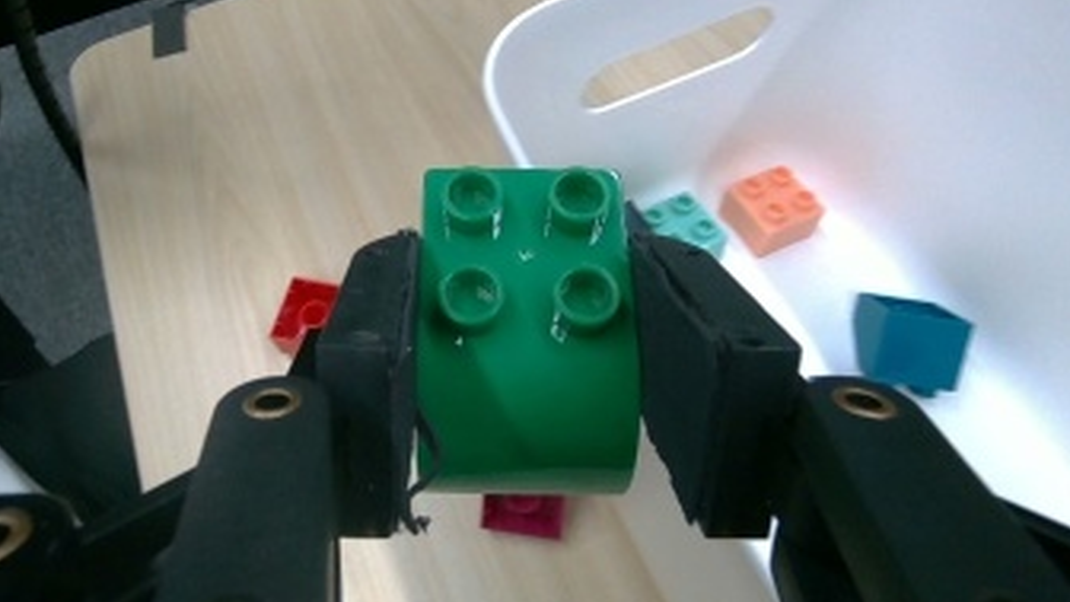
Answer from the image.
### How far does the orange brick near 772,211 sit from the blue brick near 912,336? Tell me briefly.
Around 3.0 inches, point to point.

### Estimate the orange brick near 772,211's real width, not how big it looks in the image. Tell me briefly.
About 1.4 inches across.

### As seen in the photo, which lies farther from the camera: the orange brick near 772,211 or the green block near 527,345? Tell me briefly.
Looks like the orange brick.

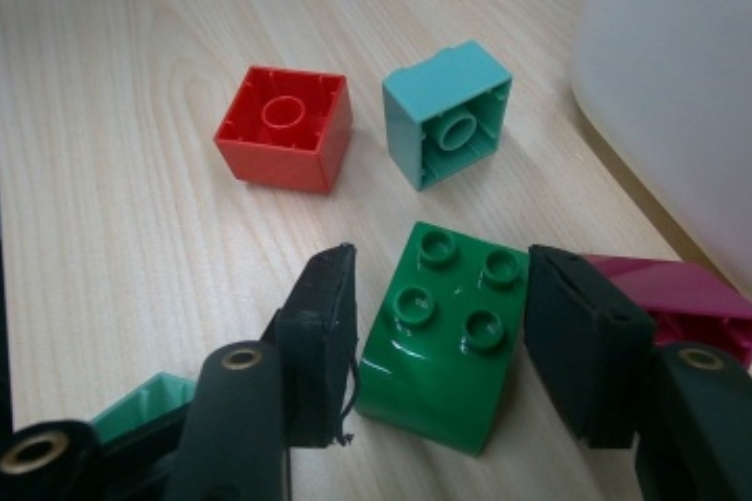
### Estimate the green block near 441,341's real width, not how big it looks in the image. Tell me briefly.
About 1.2 inches across.

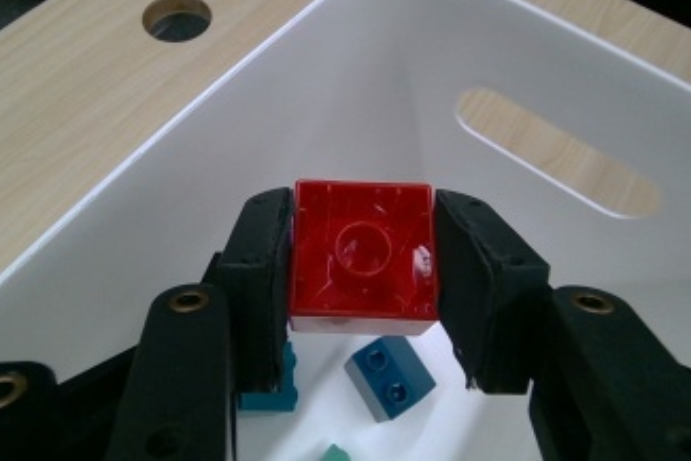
### Estimate the blue brick near 385,370's real width, not how big it looks in the image. Tell me briefly.
About 1.2 inches across.

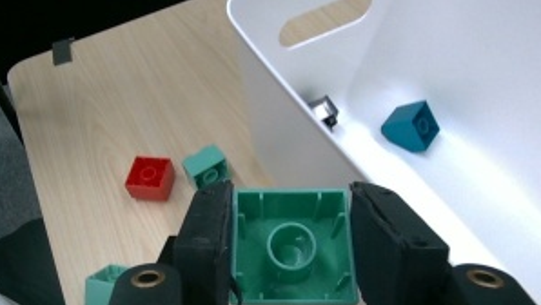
### Estimate the small blue block near 409,127's real width, not how big it looks in the image. Tell me briefly.
About 1.5 inches across.

